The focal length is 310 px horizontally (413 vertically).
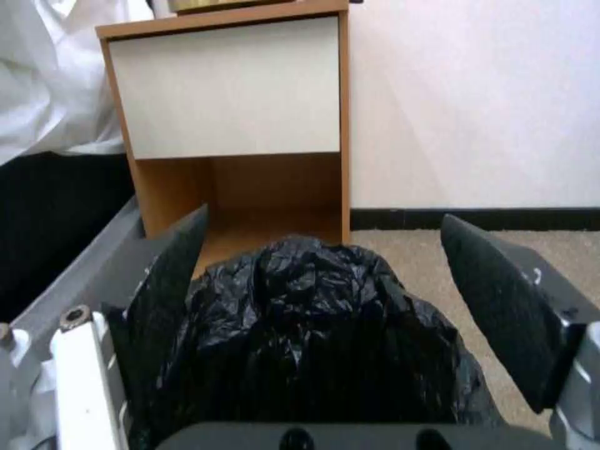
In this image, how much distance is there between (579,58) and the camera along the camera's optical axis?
644mm

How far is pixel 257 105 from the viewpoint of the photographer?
46.8 cm

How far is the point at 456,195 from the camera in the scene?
80.4cm

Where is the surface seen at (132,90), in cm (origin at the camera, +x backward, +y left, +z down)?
(-48.5, 26.8, -16.2)

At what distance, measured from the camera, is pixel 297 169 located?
2.706 feet

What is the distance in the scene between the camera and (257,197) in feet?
2.857

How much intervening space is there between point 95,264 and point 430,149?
2.442ft

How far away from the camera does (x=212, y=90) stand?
1.534 feet

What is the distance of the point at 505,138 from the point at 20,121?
910mm

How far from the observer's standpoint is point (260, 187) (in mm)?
856

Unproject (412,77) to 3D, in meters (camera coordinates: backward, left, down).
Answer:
(-0.712, -0.267, -0.259)

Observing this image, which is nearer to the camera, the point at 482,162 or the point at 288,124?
the point at 288,124

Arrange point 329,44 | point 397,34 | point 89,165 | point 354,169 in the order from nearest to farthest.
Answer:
point 329,44 < point 89,165 < point 397,34 < point 354,169

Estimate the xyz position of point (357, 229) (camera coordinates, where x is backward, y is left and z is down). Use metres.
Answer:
(-0.868, -0.165, 0.009)

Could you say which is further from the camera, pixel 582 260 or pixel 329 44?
pixel 582 260

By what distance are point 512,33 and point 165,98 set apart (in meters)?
0.710

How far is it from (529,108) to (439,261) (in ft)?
1.093

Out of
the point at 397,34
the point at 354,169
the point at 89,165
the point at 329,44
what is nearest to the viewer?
the point at 329,44

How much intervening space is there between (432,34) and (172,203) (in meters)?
0.634

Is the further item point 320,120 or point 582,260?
point 582,260

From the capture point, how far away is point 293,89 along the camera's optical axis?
1.478ft

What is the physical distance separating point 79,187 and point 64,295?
149 mm

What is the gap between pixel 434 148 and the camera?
2.513ft
